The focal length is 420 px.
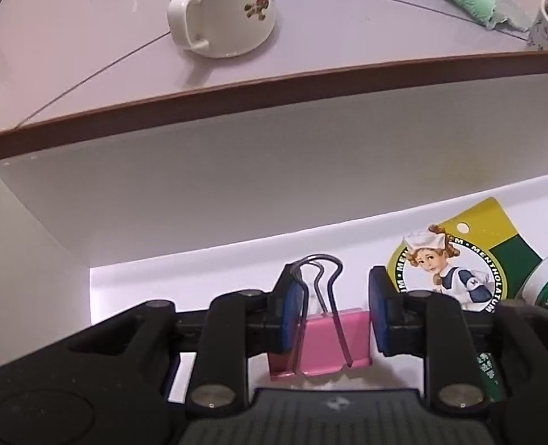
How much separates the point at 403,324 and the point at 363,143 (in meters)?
0.092

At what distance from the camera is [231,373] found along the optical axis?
7.2cm

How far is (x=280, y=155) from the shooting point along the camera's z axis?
0.541 ft

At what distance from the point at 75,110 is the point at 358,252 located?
0.234 metres

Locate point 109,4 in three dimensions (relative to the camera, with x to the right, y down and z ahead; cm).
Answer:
(-17.4, -21.0, 36.1)

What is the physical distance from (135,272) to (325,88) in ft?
0.488

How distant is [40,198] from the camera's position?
6.30 inches

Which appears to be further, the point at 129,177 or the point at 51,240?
the point at 51,240

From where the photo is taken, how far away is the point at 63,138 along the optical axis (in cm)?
13.5

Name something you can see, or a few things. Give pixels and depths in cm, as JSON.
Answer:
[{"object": "pink binder clip", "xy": [331, 339], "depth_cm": 15.2}, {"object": "brown-rimmed white box", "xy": [289, 89], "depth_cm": 13.5}]

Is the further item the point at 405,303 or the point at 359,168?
the point at 359,168

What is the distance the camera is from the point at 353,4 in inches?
13.47

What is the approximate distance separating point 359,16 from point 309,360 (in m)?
0.300

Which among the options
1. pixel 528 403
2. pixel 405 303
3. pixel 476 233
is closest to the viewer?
pixel 528 403

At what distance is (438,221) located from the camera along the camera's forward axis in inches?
8.99

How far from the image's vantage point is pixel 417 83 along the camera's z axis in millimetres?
141

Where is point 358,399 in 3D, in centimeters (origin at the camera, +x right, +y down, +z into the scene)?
(1.2, 2.9, 6.3)

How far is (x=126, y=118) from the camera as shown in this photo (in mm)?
134
